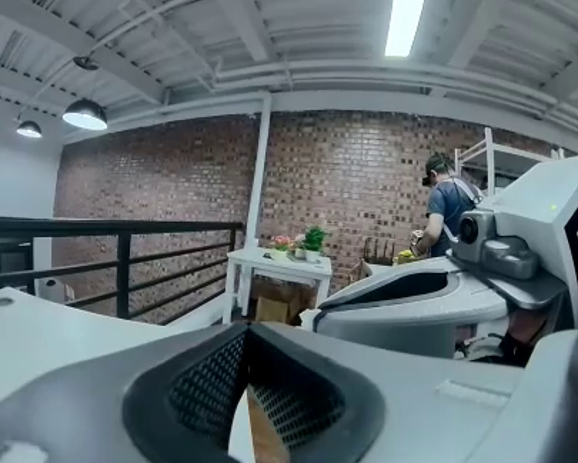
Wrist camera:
- Checking: how far is the brick wall @ (333, 186) from my camera right now? Report lengths in m. No need to be exact. Digits only.
= 2.4
- Which of these is closer to the viewer: the spot at (129, 53) or the spot at (180, 83)?
= spot at (129, 53)
- Let me know the depth of the spot at (181, 300). Report lengths in m. No need to be exact. Digits only.
= 2.7
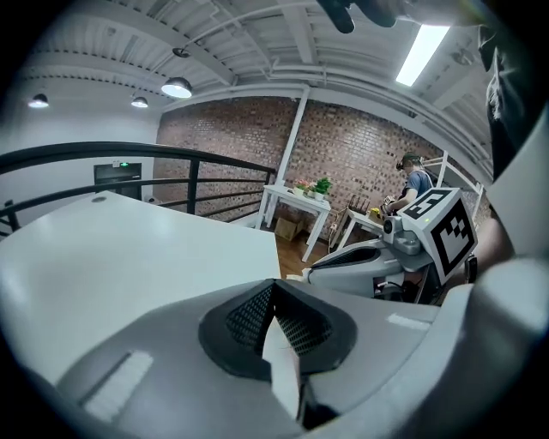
- Checking: how far is the spot at (232, 102) from my camera right now? Report lengths in m. No need to be exact. Digits only.
= 2.2
- Which of these is closer to the viewer: the spot at (165, 170) or the spot at (196, 258)?
= spot at (196, 258)
- Let me know the depth of the spot at (273, 105). Report lengths in m. No need to be exact. Digits only.
= 2.0
